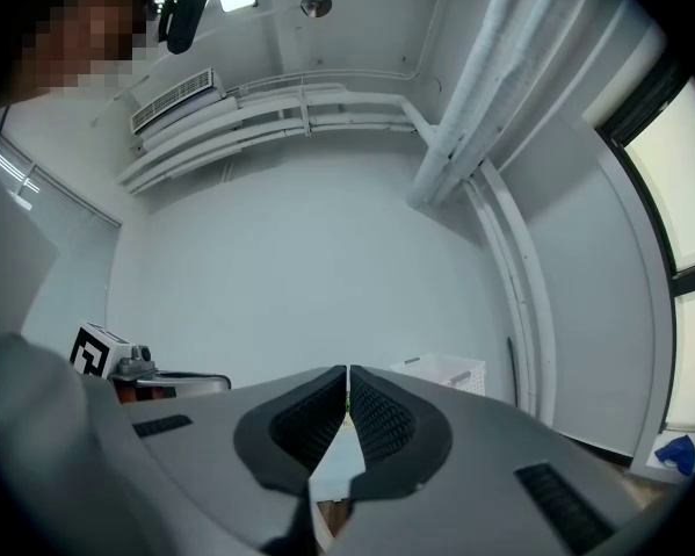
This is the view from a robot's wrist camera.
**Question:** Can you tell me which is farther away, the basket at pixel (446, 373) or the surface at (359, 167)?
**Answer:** The surface at (359, 167).

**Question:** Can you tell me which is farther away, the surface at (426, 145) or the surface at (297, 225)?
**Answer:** The surface at (426, 145).

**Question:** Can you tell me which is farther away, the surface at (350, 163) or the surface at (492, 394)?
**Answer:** The surface at (350, 163).

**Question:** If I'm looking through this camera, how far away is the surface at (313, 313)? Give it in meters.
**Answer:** 1.13 meters.

